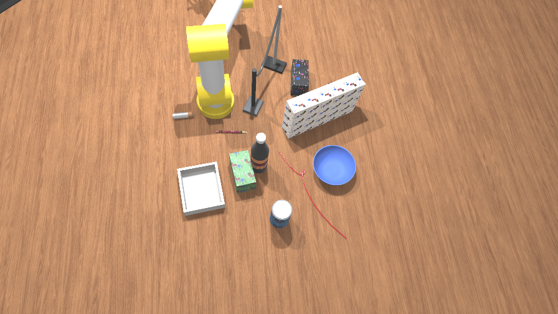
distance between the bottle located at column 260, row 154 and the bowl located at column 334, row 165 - 0.3 m
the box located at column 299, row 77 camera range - 1.5 m
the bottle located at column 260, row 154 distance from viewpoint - 1.3 m
